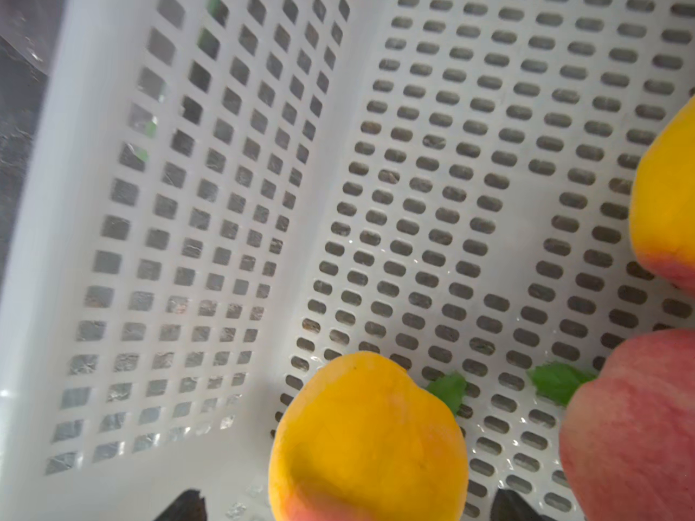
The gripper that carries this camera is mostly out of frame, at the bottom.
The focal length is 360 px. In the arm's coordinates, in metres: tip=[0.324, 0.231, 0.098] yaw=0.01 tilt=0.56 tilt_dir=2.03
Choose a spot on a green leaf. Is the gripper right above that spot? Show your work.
Green leaf: at (557, 380)
Spot straight below the gripper: (358, 492)
Offset right in the image: about 0.068 m
Offset up in the image: about 0.026 m
Image right, in the arm's axes = (cos(yaw), sin(yaw)) = (cos(0.01), sin(0.01)) = (1.000, 0.010)
Image up, in the arm's axes = (-sin(yaw), cos(yaw)) = (-0.010, 1.000)
Move = offset right * image right + offset up * image up = 0.068 * (1.000, 0.010) + 0.026 * (-0.010, 1.000) = (0.068, 0.027) m
New position = tip + move = (0.324, 0.231) + (0.068, 0.027) = (0.392, 0.258) m
Length of the move = sqrt(0.068^2 + 0.027^2) = 0.073 m
Lined up (within 0.02 m)? 0.073 >= 0.02, so no
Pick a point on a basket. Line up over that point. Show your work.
Basket: at (326, 174)
Spot straight below the gripper: (358, 492)
Offset right in the image: about -0.033 m
Offset up in the image: about 0.115 m
Image right, in the arm's axes = (cos(yaw), sin(yaw)) = (cos(0.01), sin(0.01)) = (1.000, 0.010)
Image up, in the arm's axes = (-sin(yaw), cos(yaw)) = (-0.010, 1.000)
Move = offset right * image right + offset up * image up = -0.033 * (1.000, 0.010) + 0.115 * (-0.010, 1.000) = (-0.034, 0.115) m
New position = tip + move = (0.324, 0.231) + (-0.034, 0.115) = (0.290, 0.346) m
Length of the move = sqrt((-0.034)^2 + 0.115^2) = 0.120 m
Lined up before the move (within 0.02 m)? 0.120 >= 0.02, so no
